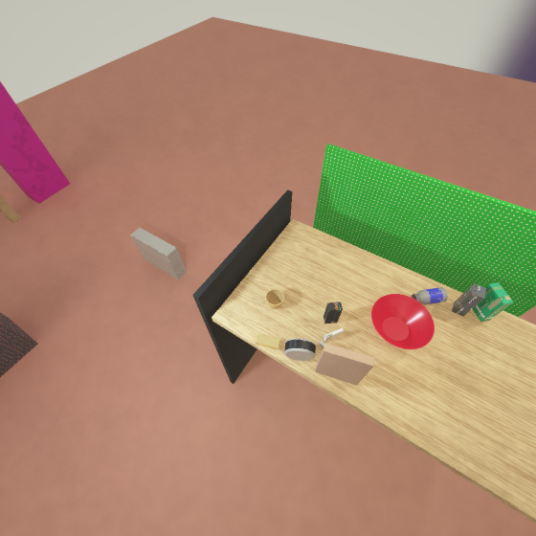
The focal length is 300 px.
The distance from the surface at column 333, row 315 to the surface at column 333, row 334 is 5.5 cm.
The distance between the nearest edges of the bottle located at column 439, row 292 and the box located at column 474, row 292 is 2.8 cm.
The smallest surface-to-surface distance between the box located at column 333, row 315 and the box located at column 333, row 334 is 3.1 cm.
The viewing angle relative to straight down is 36°.
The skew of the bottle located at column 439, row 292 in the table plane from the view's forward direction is 82°.
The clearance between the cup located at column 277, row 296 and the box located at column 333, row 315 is 12.8 cm.
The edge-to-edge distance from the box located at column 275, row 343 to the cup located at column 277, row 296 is 8.9 cm.
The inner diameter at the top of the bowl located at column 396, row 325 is 17.0 cm.
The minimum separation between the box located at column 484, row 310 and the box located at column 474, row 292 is 1.8 cm.
